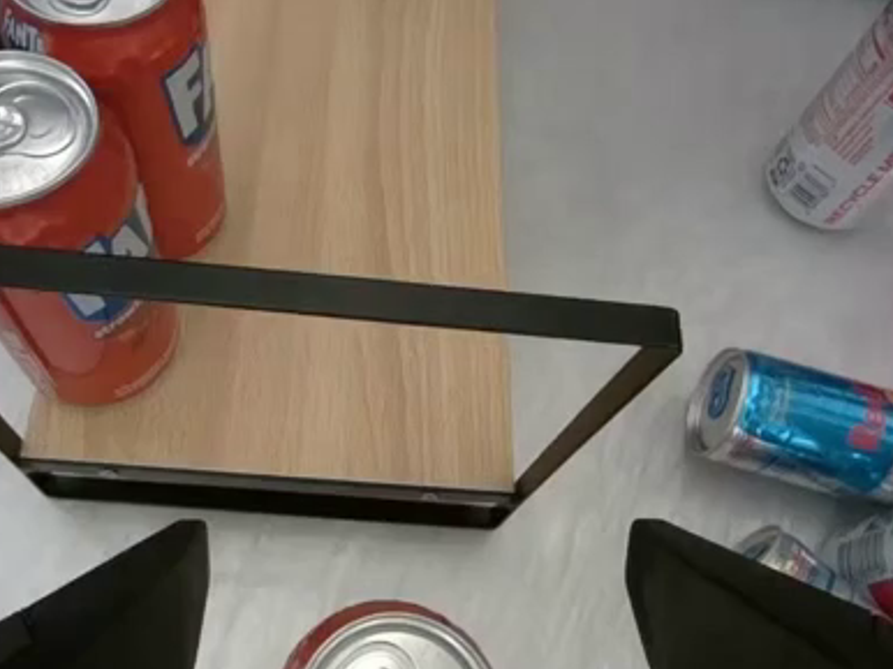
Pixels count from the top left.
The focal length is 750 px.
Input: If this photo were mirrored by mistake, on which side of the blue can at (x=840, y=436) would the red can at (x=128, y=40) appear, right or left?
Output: right
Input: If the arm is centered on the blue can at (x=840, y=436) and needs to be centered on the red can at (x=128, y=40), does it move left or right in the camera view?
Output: left
